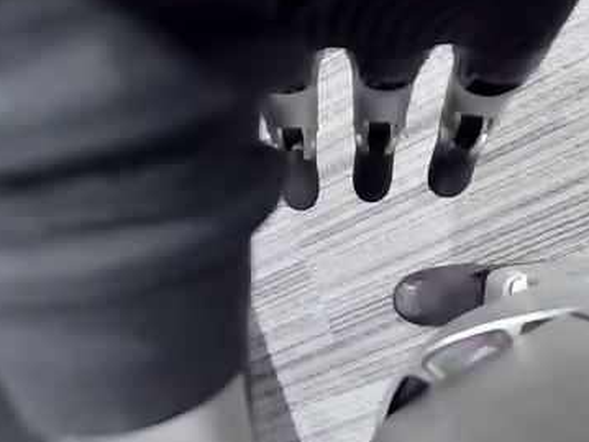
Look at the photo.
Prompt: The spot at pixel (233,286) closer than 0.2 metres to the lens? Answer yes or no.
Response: Yes.

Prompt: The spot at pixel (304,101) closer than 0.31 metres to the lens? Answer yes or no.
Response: Yes.

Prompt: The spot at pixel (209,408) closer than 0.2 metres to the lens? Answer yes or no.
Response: Yes.

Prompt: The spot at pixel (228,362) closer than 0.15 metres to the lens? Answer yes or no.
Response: Yes.

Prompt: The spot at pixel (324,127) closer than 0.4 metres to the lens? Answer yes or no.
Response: No.

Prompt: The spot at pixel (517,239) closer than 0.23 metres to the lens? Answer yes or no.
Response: No.

